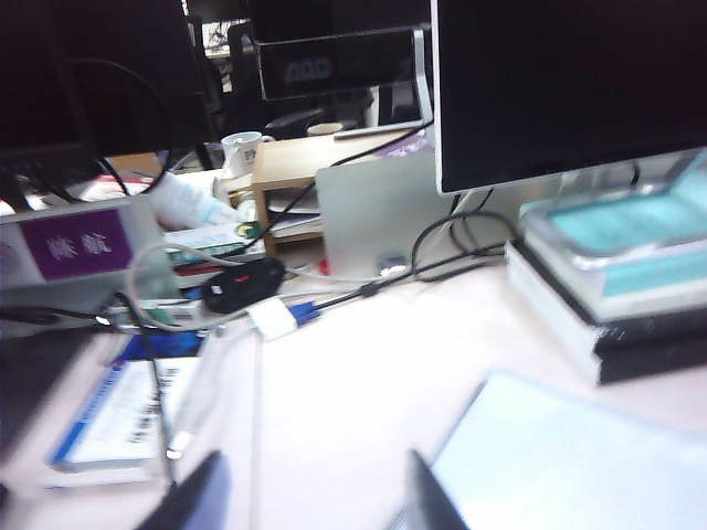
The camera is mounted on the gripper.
lens-to-spot at 350,176 distance: 61 cm
straight-line distance the spot at 143,468 to the spot at 350,176: 37 cm
the spot at 337,250 depth: 65 cm
